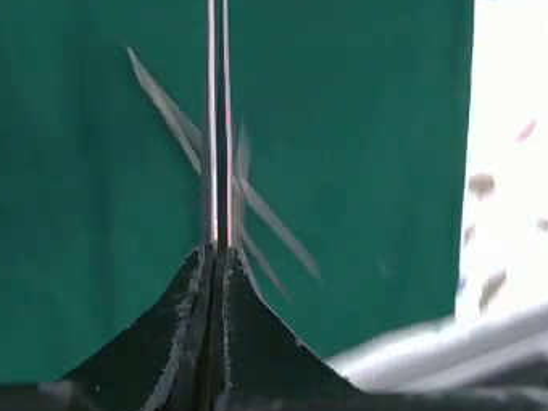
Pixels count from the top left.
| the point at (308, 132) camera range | 255 mm |
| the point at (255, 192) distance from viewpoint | 254 mm |
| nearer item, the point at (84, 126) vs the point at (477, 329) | the point at (84, 126) |
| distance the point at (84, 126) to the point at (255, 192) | 74 mm |
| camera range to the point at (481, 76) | 287 mm |
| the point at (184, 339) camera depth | 93 mm |
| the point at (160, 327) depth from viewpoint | 96 mm |
